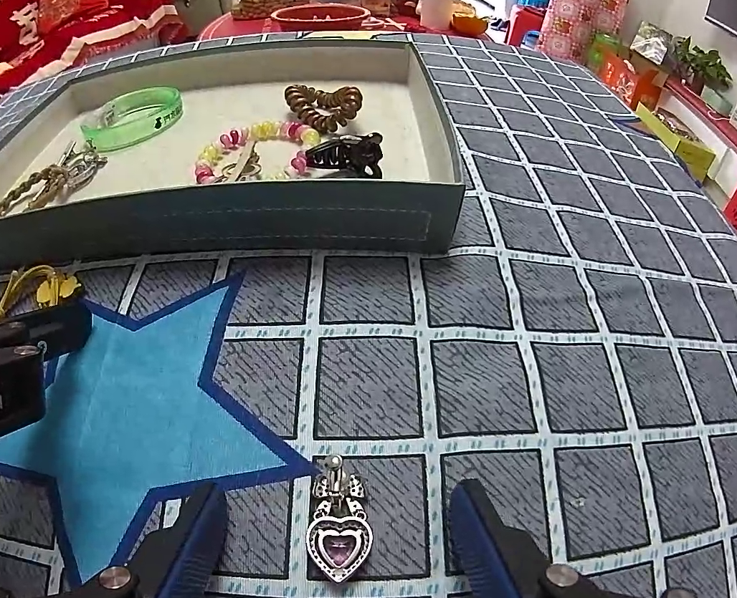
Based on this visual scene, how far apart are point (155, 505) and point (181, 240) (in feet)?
0.356

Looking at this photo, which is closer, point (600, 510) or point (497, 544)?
point (497, 544)

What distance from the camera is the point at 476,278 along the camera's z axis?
0.573 feet

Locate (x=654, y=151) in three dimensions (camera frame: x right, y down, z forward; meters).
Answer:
(0.231, -0.131, 0.291)

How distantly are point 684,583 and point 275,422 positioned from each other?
0.151 m

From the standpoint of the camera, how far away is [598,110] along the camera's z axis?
33.8 centimetres

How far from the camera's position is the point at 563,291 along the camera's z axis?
0.175m

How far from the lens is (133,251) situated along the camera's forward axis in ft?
0.579

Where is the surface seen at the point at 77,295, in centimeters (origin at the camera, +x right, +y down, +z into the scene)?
(-12.5, -0.7, 16.2)

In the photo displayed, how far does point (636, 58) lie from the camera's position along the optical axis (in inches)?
68.08

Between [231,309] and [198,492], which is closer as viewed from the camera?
[198,492]

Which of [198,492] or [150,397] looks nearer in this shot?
[198,492]

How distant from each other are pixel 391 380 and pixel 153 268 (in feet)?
0.366

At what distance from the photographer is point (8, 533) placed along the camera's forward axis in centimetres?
9.4

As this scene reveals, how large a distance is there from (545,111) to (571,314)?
22.0 centimetres

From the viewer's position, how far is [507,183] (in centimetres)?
22.6

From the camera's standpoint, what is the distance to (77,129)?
0.919ft

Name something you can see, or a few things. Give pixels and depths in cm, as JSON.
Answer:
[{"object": "blue star", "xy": [148, 407], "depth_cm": 13.1}, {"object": "silver heart pendant", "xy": [339, 536], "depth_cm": 10.5}]
